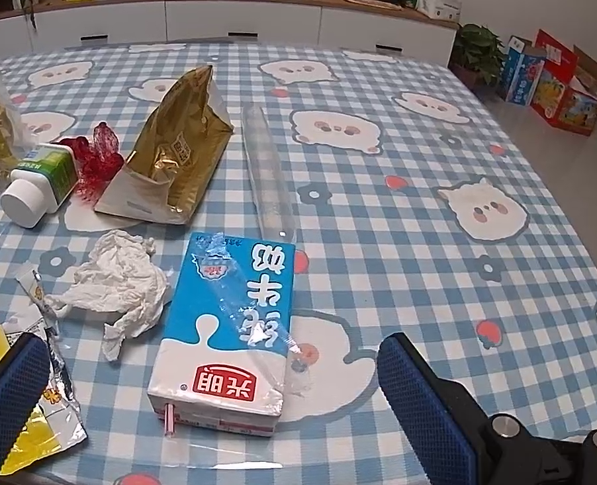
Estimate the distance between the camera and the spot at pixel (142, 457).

about 18.4 centimeters

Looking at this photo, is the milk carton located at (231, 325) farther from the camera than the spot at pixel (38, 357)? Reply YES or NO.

YES

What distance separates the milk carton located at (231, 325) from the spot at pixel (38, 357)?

about 12.7 centimeters

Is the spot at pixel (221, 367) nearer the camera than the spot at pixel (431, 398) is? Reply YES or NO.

NO

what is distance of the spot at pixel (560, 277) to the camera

about 32.6 centimeters

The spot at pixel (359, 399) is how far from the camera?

about 22.9 centimeters

